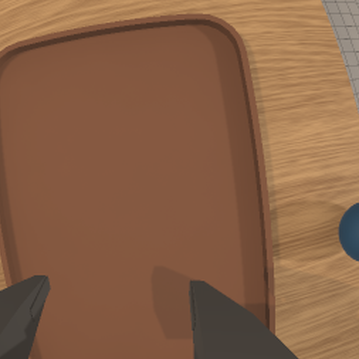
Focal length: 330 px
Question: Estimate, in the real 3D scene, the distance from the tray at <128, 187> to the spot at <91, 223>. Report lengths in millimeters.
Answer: 33 mm.

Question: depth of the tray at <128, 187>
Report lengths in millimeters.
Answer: 209 mm.

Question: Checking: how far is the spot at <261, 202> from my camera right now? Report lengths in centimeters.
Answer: 20.9 cm.

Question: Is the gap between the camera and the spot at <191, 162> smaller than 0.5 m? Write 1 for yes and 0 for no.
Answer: 1

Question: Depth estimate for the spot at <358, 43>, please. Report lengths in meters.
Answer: 0.876 m.

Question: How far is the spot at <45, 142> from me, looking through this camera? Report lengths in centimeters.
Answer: 20.6 cm.

